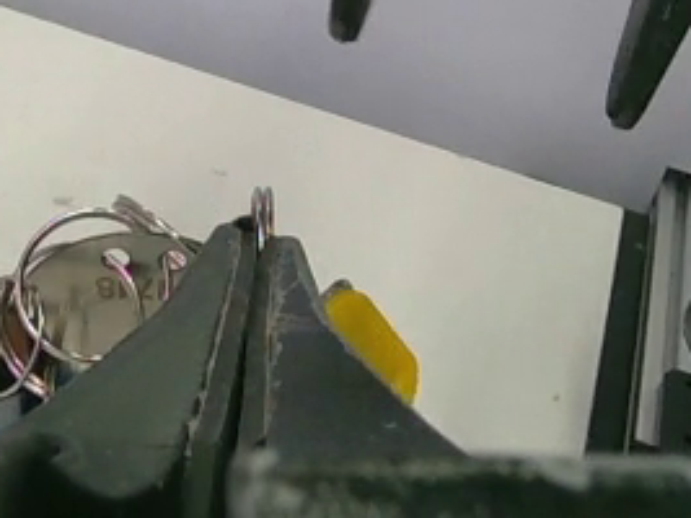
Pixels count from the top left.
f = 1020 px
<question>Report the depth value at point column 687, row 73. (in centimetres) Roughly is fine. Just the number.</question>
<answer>68</answer>
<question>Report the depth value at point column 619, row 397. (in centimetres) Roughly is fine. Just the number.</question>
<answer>56</answer>
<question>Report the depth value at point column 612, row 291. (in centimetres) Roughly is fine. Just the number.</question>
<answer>62</answer>
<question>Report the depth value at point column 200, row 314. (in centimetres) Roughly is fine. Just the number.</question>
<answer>11</answer>
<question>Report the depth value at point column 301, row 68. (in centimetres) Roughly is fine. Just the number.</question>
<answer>77</answer>
